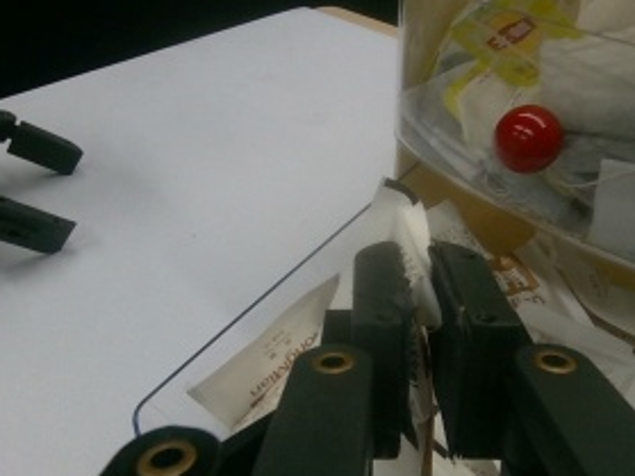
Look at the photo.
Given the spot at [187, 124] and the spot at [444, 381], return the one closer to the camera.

spot at [444, 381]

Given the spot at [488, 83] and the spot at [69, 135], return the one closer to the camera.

spot at [488, 83]

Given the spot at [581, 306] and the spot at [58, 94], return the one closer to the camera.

spot at [581, 306]

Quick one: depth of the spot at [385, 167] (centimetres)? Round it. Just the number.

35

